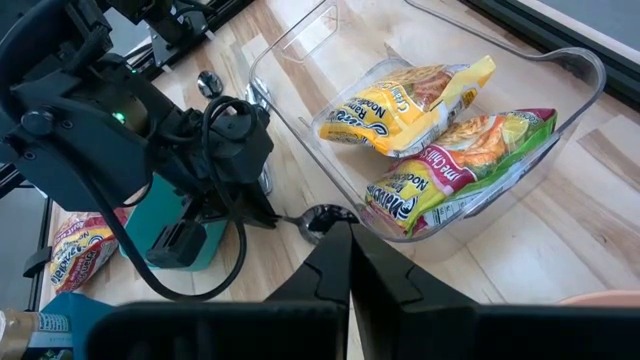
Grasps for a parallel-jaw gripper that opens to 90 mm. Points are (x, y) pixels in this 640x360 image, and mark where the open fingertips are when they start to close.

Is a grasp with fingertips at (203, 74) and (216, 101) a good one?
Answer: Yes

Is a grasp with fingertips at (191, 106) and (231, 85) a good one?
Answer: No

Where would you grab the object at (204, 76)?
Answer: [[198, 98], [223, 73]]

